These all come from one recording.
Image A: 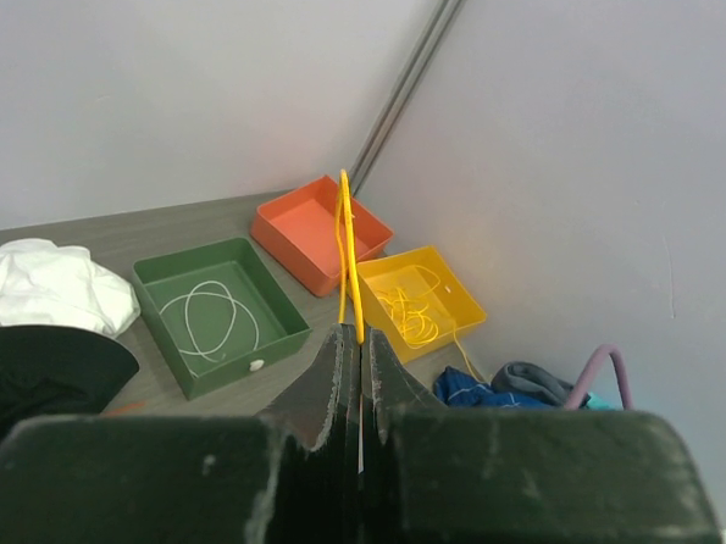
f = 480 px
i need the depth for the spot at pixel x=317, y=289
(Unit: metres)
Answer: 0.807 m
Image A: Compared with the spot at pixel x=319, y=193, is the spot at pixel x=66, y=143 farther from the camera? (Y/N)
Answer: N
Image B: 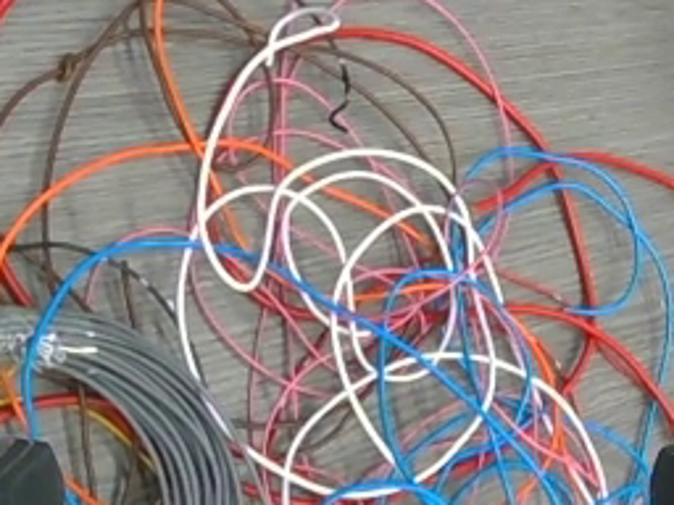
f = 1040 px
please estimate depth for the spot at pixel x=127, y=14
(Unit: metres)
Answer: 0.311 m
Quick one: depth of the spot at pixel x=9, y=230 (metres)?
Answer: 0.273 m
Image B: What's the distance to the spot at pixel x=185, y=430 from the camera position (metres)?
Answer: 0.276 m
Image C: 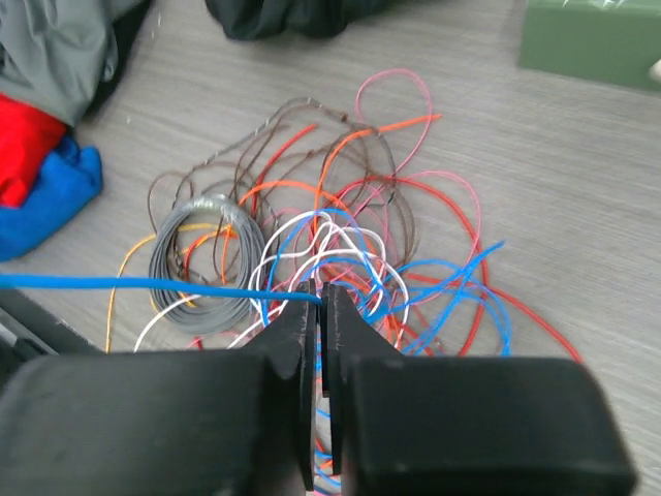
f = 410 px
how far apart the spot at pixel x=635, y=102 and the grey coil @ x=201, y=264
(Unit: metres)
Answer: 0.355 m
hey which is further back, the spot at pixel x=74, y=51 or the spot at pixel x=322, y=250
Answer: the spot at pixel x=74, y=51
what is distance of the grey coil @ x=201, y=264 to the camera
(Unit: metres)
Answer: 0.362 m
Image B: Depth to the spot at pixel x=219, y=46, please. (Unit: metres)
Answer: 0.328 m
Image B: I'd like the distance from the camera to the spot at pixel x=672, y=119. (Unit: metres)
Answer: 0.429 m
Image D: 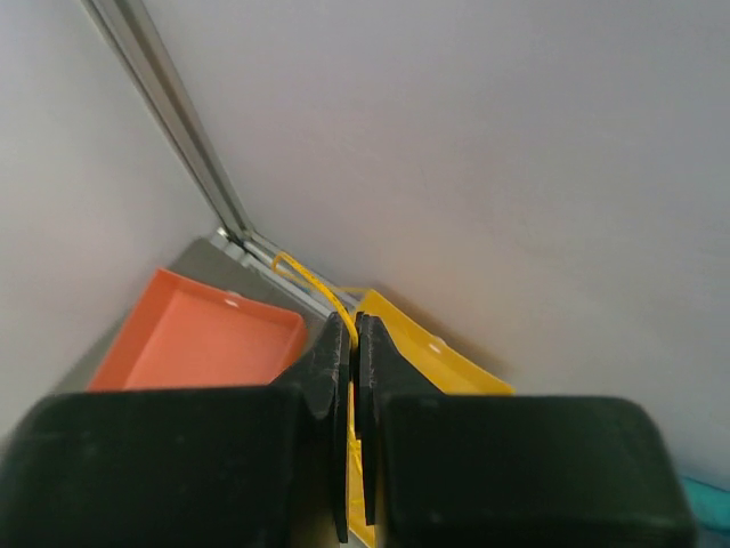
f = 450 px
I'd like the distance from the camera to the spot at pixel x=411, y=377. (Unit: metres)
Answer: 0.090 m
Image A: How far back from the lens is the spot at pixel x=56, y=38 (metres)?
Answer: 0.520 m
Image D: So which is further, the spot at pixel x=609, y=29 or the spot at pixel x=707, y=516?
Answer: the spot at pixel x=707, y=516
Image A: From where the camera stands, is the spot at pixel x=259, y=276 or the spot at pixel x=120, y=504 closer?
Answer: the spot at pixel x=120, y=504
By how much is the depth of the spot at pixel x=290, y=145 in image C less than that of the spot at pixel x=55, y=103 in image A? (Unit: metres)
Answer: 0.217 m
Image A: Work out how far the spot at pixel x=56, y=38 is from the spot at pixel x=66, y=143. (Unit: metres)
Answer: 0.142 m
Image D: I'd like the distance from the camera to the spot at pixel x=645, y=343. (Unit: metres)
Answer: 0.292 m
